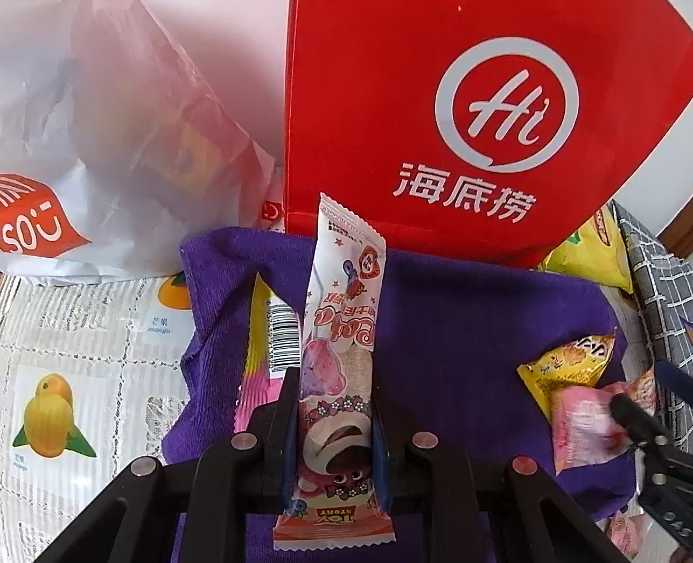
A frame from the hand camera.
[INFO] estimated depth of the point at x=233, y=339: 17.7 cm
[INFO] the point at x=487, y=240 distance to camera: 22.7 cm
[INFO] camera range to the point at x=306, y=373: 9.4 cm
